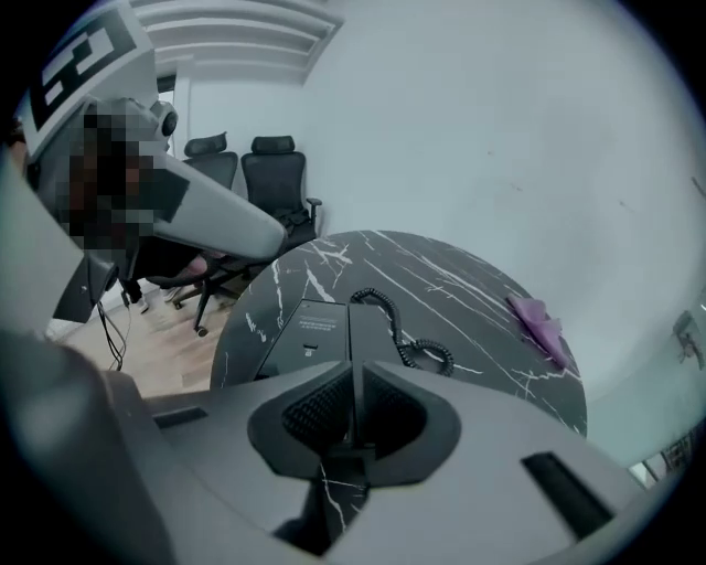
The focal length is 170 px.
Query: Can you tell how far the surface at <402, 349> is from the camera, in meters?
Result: Approximately 0.221 m
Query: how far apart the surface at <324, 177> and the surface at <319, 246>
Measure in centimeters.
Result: Approximately 95.1 cm
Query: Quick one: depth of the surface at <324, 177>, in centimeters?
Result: Approximately 109.4 cm
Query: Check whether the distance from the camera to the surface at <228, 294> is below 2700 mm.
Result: Yes
